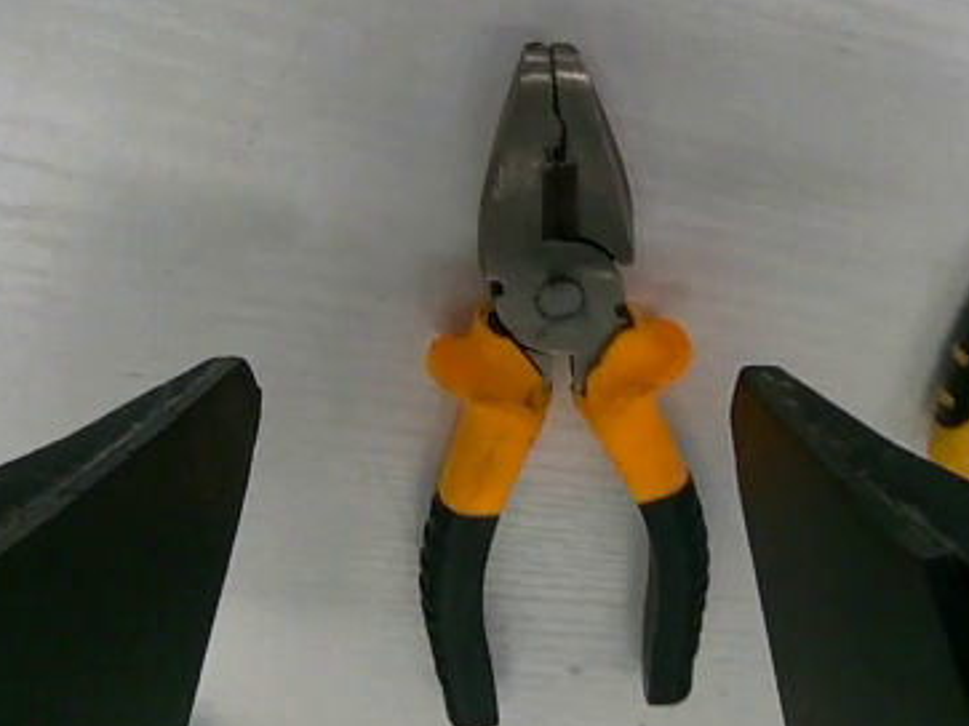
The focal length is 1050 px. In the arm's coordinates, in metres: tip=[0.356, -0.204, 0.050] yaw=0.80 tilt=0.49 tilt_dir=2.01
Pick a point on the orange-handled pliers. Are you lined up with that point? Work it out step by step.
Orange-handled pliers: pixel (556, 193)
Spot straight below the gripper: (471, 308)
Gap right in the picture ≈ 0.014 m
Gap up in the picture ≈ 0.020 m
Picture right, in the arm's axes = (cos(yaw), sin(yaw)) = (cos(0.80), sin(0.80)) = (0.697, 0.717)
Picture up, in the arm's axes = (-sin(yaw), cos(yaw)) = (-0.717, 0.697)
Move = gap right × picture right + gap up × picture up = 0.014 × (0.697, 0.717) + 0.020 × (-0.717, 0.697) = (-0.005, 0.024) m
Goal = tip + move = (0.356, -0.204) + (-0.005, 0.024) = (0.351, -0.180) m
Length of the move = √((-0.005)² + 0.024²) = 0.025 m
Lined up (within 0.02 m)? 0.025 ≥ 0.02, so no
